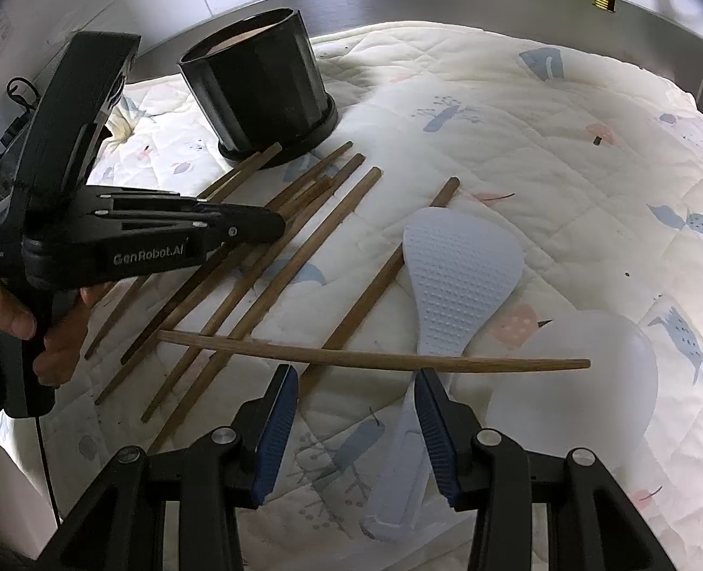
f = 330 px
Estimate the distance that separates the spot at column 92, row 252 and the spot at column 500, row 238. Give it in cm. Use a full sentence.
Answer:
Going straight from the spot at column 92, row 252 to the spot at column 500, row 238 covers 19.6cm.
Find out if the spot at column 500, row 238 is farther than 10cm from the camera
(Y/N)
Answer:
Y
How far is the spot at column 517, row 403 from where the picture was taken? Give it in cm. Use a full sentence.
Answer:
In camera coordinates, the spot at column 517, row 403 has a depth of 12.3cm.
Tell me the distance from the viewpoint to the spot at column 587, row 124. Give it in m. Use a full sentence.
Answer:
The distance between the lens and the spot at column 587, row 124 is 0.201m.
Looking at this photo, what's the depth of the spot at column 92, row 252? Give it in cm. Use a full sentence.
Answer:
In this image, the depth of the spot at column 92, row 252 is roughly 9.3cm.
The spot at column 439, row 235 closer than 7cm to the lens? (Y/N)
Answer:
N
